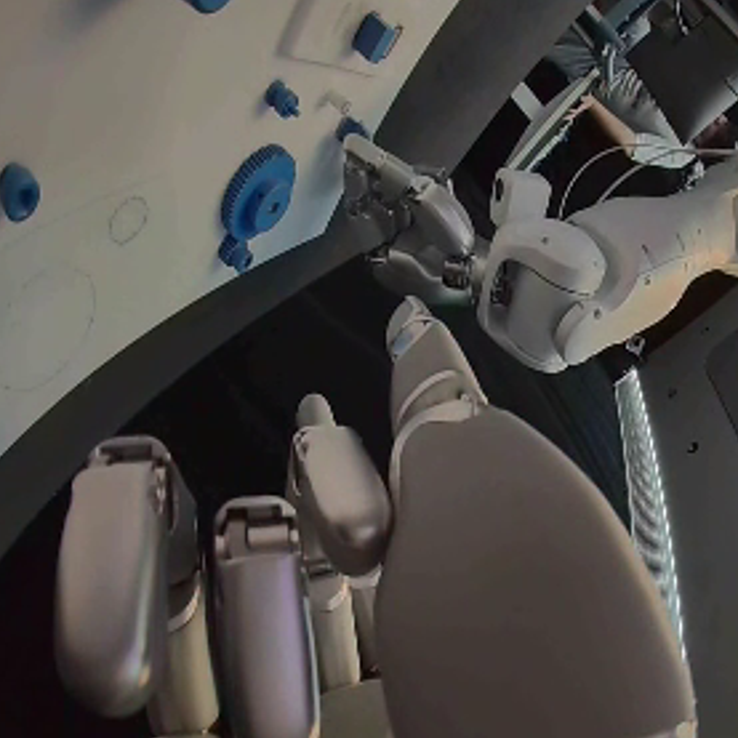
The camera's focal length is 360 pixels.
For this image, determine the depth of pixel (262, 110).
20.5 cm
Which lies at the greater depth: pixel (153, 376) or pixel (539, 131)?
Pixel (539, 131)
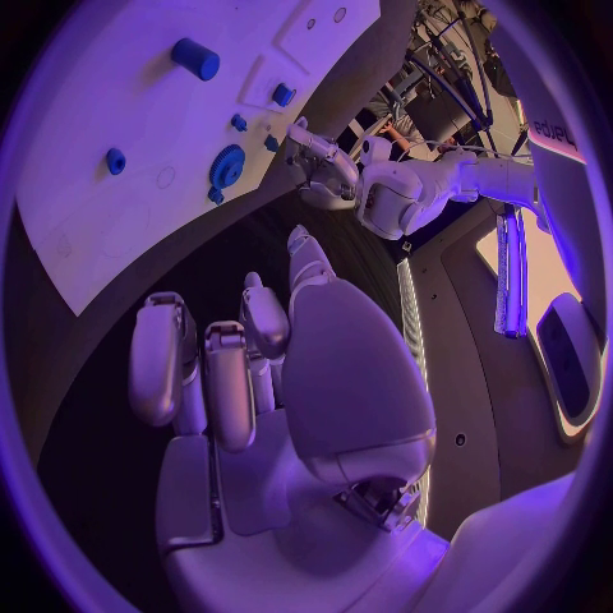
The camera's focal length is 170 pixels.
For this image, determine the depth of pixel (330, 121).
38.7 cm
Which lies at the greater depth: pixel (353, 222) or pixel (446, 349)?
Pixel (353, 222)
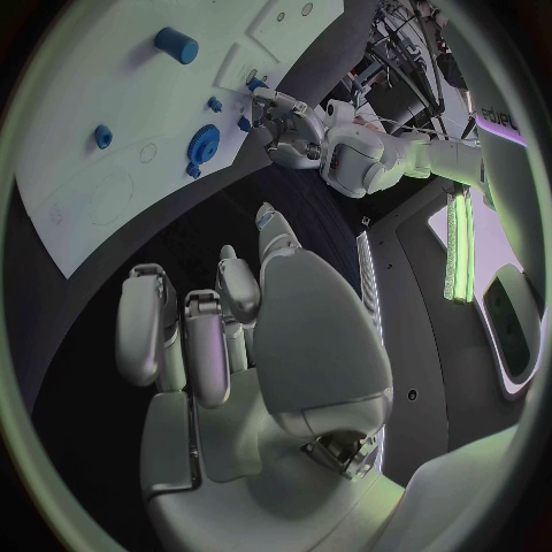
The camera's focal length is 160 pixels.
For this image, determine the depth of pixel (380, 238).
221.9 cm
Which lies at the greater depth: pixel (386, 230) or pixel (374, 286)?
Pixel (386, 230)
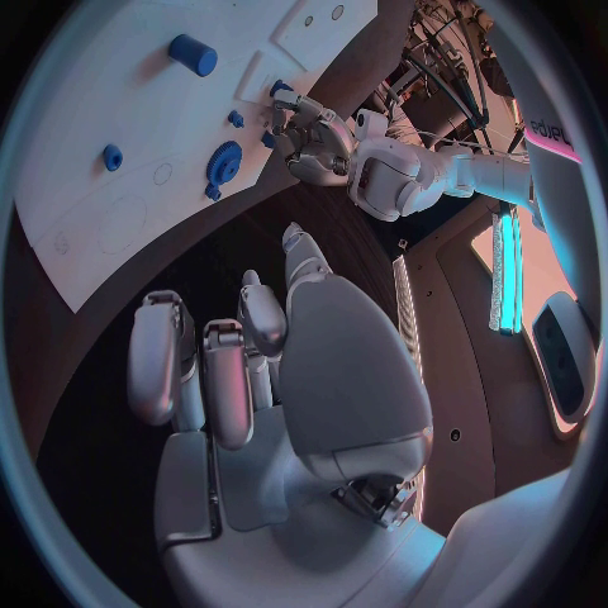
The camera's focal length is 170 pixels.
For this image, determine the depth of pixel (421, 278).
201.4 cm
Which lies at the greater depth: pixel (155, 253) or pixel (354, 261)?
Pixel (354, 261)
